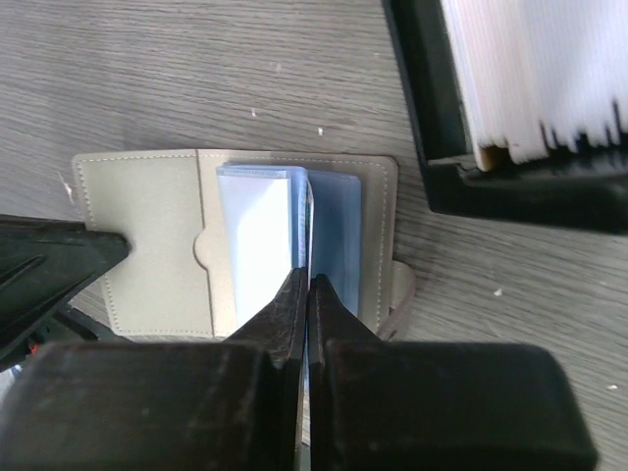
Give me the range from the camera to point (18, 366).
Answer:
0.334 meters.
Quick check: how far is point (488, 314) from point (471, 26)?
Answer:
0.108 meters.
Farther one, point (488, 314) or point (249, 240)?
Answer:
Point (249, 240).
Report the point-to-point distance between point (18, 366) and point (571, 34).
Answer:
0.433 meters.
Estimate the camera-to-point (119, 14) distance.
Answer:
0.194 meters.
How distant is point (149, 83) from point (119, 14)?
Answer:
0.038 meters.
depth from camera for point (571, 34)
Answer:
0.071 meters.
